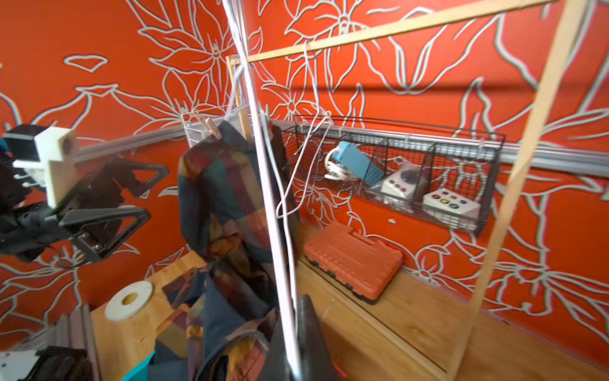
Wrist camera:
what's the real distance the surface at 455,113 to the surface at 295,129
(Unit: cm) Answer: 46.7
Compared with the surface at 145,266, is the surface at 230,270 closer to the camera? Answer: yes
Taking 27cm as the threshold, is the surface at 548,357 beyond it from the camera? Answer: yes
When you look at this picture and think about how far things are from the camera, which would you say is nearer, the surface at 455,113 or the surface at 295,129? Answer: surface at 455,113
